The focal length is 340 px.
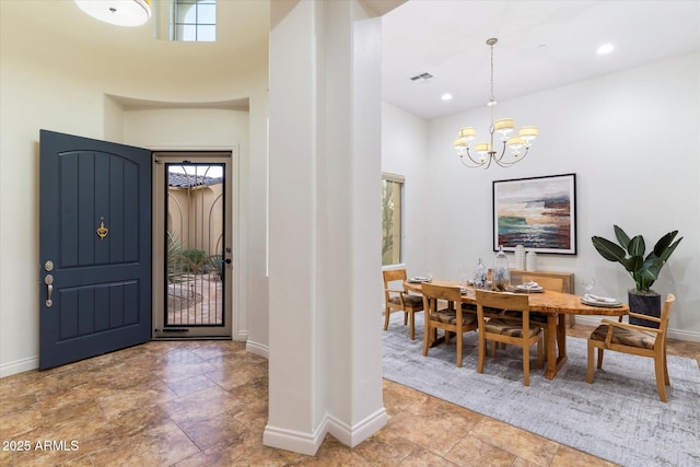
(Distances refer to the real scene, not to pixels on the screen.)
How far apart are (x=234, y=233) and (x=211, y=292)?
790 mm

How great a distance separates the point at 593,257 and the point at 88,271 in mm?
6253

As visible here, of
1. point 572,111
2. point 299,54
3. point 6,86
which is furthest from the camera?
point 572,111

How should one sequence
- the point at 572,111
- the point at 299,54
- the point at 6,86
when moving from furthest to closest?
the point at 572,111 → the point at 6,86 → the point at 299,54

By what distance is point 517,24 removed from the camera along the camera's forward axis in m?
3.48

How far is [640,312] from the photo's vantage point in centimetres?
400

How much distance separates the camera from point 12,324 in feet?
10.4

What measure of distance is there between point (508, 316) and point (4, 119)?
5.21m

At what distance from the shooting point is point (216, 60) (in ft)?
12.2

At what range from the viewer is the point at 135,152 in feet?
12.7

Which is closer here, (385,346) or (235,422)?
(235,422)

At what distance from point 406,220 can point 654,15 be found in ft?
12.6

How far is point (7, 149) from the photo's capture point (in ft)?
10.2

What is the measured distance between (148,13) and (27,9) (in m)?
1.40

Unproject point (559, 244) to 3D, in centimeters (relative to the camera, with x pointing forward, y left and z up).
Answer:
(503, -310, -16)

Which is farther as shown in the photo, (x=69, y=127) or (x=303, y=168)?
(x=69, y=127)

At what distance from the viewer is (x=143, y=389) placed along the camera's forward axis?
2.82m

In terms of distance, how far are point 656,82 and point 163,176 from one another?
20.6 feet

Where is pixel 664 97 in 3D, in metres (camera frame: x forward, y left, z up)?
(4.25, -3.93, 1.70)

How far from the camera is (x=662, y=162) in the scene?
4.27 metres

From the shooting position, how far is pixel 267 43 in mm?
3473

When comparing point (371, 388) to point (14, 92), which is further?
point (14, 92)

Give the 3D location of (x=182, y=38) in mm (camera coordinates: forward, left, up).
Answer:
(3801, 1877, 2176)
